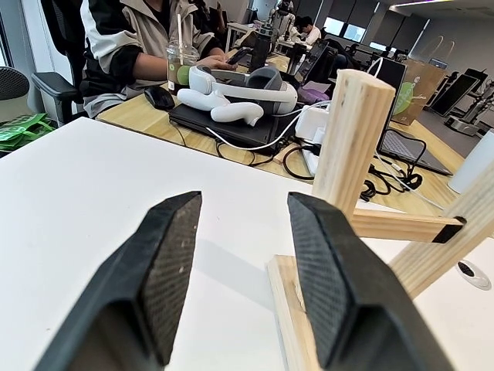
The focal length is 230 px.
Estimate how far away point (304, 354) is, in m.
0.206
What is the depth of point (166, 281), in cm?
6.5
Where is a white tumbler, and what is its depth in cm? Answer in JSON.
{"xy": [481, 158], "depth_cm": 59.7}
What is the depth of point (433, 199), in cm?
60.2
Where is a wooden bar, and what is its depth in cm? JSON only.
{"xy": [363, 98], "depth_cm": 12.8}
